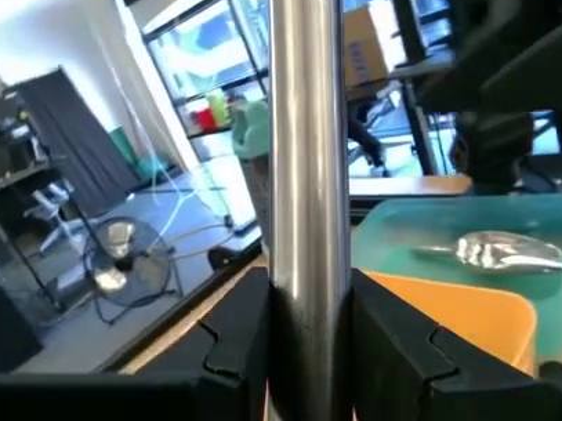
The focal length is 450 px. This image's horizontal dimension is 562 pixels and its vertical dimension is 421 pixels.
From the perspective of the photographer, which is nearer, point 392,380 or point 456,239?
point 392,380

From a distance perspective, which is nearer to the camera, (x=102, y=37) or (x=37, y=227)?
(x=37, y=227)

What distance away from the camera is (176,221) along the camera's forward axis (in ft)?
12.249

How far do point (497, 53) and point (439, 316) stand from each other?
0.304 metres

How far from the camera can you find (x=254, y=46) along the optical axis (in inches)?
159.16

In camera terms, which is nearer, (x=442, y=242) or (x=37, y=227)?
(x=442, y=242)

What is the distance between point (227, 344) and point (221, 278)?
2.224 feet

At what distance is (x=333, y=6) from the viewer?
0.097 meters

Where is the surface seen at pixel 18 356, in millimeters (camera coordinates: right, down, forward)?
(-1579, 881, 2596)

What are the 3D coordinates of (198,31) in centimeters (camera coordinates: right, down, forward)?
(-80.4, -173.1, 426.5)

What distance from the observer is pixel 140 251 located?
2597 millimetres

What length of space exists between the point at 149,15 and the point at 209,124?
7.629ft

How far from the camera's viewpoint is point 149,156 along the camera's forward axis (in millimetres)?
4670

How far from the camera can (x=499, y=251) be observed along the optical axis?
501 millimetres

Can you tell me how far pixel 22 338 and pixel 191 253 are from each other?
1147mm

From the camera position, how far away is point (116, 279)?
2611 millimetres

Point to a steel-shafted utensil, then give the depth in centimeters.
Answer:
[308, 164], 9.0 centimeters

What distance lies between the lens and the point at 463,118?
54.4 centimetres
